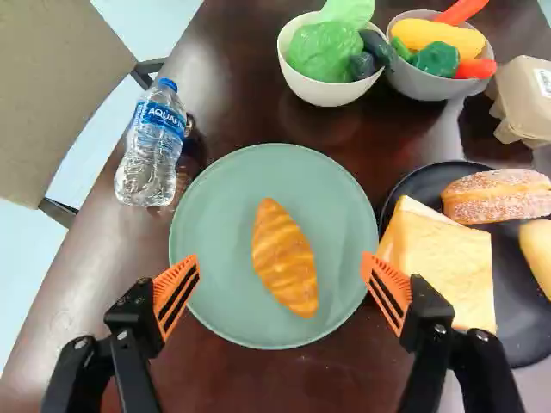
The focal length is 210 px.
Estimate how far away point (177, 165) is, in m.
0.307
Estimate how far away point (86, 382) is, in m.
0.091
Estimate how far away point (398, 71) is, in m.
0.303
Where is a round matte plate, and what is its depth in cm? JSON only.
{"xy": [322, 197], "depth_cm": 27.8}
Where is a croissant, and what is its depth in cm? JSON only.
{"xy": [284, 264], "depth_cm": 21.3}
